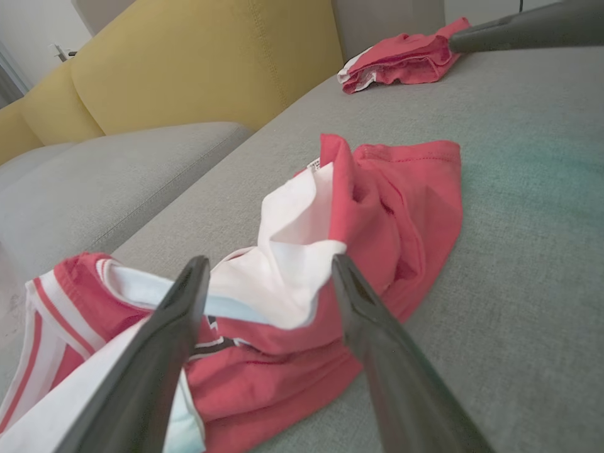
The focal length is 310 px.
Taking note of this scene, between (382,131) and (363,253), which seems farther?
(382,131)

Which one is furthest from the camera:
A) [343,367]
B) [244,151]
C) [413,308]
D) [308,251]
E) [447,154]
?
[244,151]

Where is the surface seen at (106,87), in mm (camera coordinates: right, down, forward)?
(-723, -518, 1075)

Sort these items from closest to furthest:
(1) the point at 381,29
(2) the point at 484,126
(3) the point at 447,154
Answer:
(3) the point at 447,154
(2) the point at 484,126
(1) the point at 381,29

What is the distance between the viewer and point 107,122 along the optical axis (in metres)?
1.24

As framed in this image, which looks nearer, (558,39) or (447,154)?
(558,39)

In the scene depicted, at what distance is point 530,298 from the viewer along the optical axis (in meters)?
0.16

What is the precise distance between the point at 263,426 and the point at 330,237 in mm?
92

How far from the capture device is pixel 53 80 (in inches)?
52.00

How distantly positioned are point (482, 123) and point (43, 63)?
2.69 metres

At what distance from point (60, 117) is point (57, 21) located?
51.8 cm

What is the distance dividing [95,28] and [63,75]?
1.096 ft

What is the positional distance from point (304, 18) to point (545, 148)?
645 millimetres

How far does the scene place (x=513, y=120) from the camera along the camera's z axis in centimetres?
28.7

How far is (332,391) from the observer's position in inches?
5.61

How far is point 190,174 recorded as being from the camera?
596 mm

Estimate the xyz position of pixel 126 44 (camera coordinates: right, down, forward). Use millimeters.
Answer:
(-520, -543, 866)

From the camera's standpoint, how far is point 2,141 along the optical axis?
1.90 meters

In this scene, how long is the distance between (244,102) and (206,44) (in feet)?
0.50

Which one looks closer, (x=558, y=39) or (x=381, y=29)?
(x=558, y=39)

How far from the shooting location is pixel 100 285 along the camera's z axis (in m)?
0.16

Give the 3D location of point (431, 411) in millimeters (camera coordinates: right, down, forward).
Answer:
(23, 33, 56)

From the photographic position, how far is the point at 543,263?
0.18m
